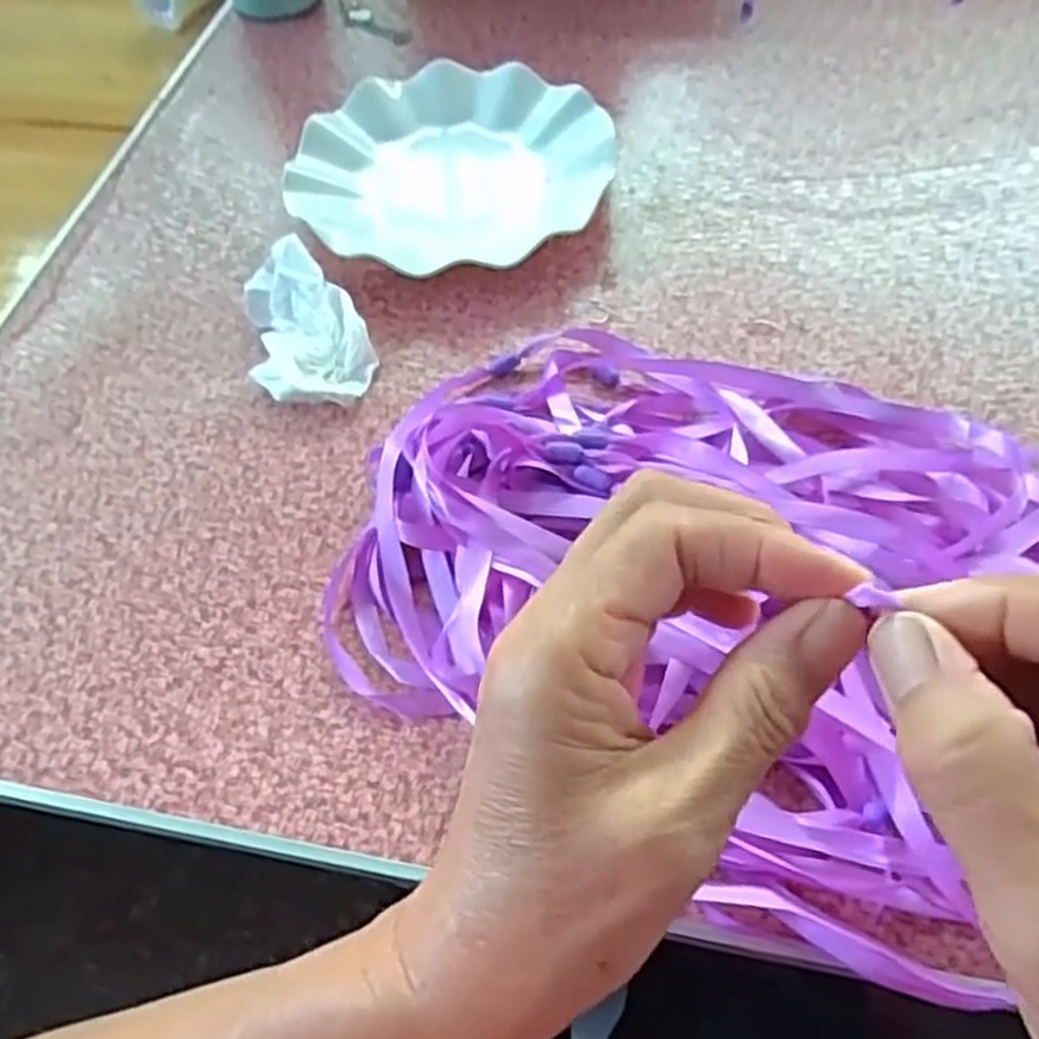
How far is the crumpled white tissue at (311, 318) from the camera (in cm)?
44.4
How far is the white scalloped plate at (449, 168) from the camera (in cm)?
51.1
